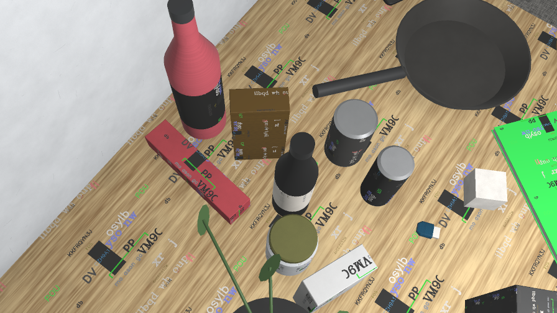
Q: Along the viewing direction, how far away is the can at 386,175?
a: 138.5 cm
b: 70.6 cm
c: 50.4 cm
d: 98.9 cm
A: b
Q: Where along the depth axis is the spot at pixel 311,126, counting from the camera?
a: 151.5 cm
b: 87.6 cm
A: b
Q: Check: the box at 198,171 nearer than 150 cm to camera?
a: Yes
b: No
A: a
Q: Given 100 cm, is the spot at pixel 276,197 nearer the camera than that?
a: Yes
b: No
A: a
